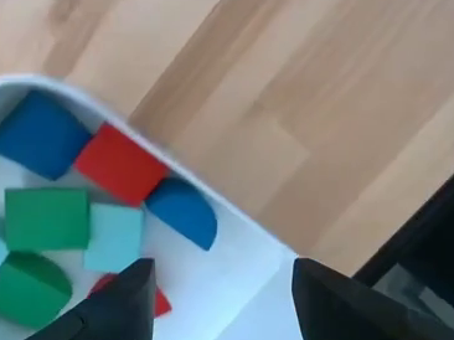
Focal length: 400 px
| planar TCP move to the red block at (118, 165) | 4.1 cm to the left / 1.0 cm up. |
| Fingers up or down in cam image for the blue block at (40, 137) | Up. |
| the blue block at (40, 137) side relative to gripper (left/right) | Left. |
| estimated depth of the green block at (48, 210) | 19.6 cm. |
